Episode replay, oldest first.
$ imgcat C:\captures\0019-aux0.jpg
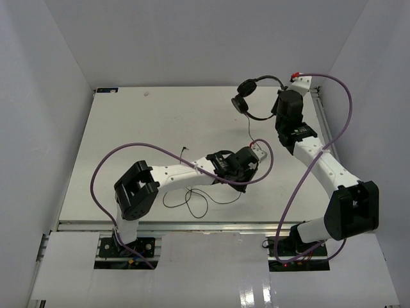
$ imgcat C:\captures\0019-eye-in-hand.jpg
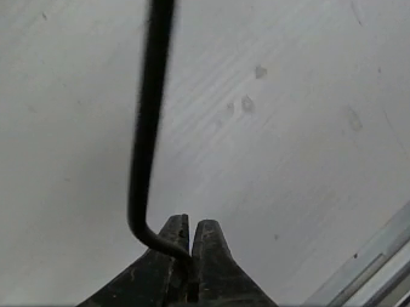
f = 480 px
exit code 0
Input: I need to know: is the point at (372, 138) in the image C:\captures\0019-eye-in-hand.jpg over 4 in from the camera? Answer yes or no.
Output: Yes.
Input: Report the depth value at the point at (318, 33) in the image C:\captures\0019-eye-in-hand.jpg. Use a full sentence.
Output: The depth of the point at (318, 33) in the image C:\captures\0019-eye-in-hand.jpg is 8.2 in.
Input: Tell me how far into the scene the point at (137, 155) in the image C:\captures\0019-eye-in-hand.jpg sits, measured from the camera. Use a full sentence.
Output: The estimated depth of the point at (137, 155) in the image C:\captures\0019-eye-in-hand.jpg from the camera is 8.2 in.
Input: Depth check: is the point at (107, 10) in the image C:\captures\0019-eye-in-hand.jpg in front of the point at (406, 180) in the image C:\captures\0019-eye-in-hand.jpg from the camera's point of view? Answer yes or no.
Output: Yes.
